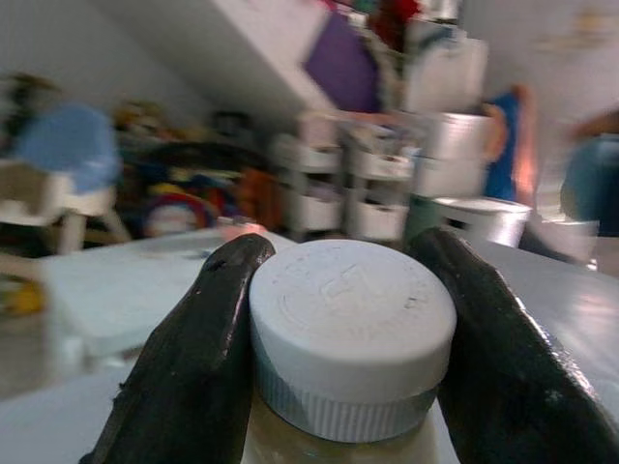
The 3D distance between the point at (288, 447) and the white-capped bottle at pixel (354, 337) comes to 26mm.
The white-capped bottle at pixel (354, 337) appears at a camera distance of 60mm.
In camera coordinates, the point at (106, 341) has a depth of 802mm.
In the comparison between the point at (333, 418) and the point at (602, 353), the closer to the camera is the point at (333, 418).
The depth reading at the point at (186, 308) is 67mm.
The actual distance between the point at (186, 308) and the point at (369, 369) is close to 32mm.
